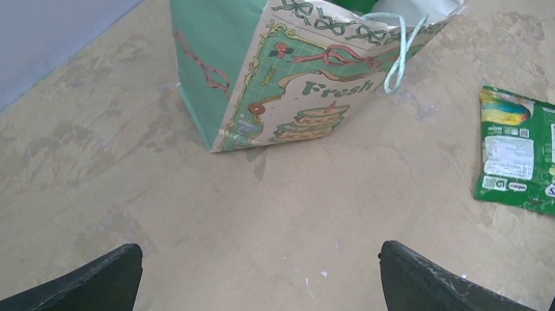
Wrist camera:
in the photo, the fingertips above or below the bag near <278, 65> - below
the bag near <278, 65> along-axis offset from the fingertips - 0.249 m
